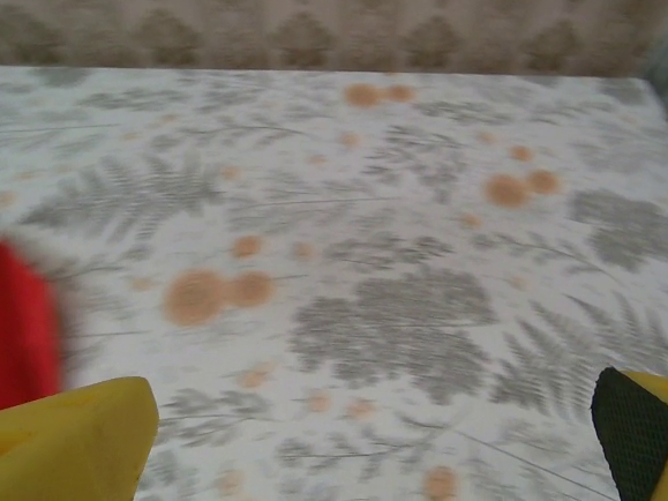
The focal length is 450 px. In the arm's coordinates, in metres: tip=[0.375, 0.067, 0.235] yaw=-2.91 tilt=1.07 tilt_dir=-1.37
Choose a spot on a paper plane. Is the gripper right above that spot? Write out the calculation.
Paper plane: pixel (23, 334)
Spot straight below the gripper: (353, 497)
Offset right in the image ≈ -0.221 m
Offset up in the image ≈ 0.092 m
Image right, in the arm's axes = (cos(yaw), sin(yaw)) = (cos(-2.91), sin(-2.91)) = (-0.973, -0.230)
Image up, in the arm's axes = (-sin(yaw), cos(yaw)) = (0.230, -0.973)
Move = offset right × image right + offset up × image up = -0.221 × (-0.973, -0.230) + 0.092 × (0.230, -0.973) = (0.236, -0.039) m
New position = tip + move = (0.375, 0.067) + (0.236, -0.039) = (0.611, 0.028) m
Length of the move = √(0.236² + (-0.039)²) = 0.239 m
Lined up (within 0.02 m)? 0.239 ≥ 0.02, so no
